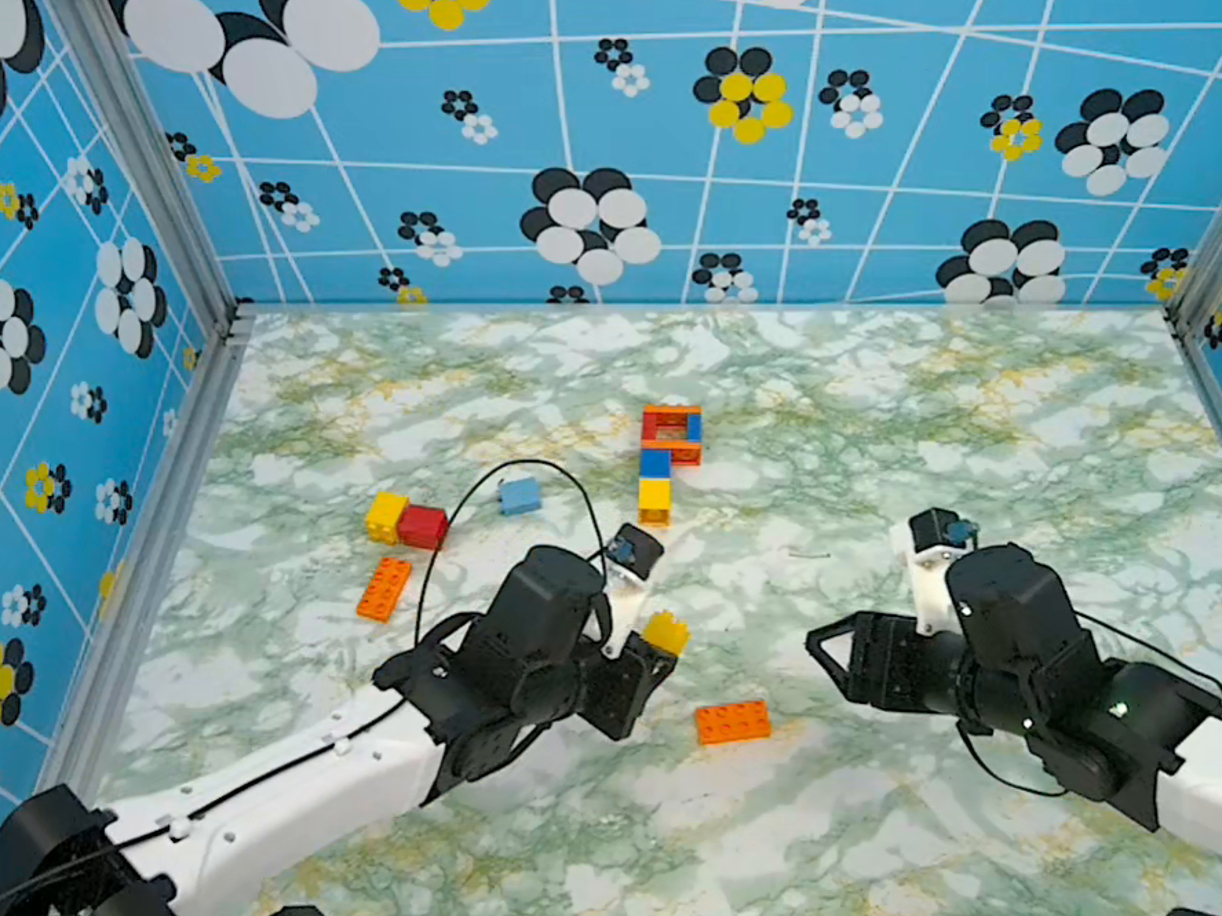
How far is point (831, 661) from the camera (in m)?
0.765
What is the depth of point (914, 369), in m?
1.165
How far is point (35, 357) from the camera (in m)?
0.913
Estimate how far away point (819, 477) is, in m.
1.075
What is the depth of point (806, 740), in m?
0.896
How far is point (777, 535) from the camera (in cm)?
103.2
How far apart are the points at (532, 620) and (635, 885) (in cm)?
32.1
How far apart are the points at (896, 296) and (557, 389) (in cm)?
44.4
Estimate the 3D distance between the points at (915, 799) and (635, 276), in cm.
65.9
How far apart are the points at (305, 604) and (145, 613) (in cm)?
16.4
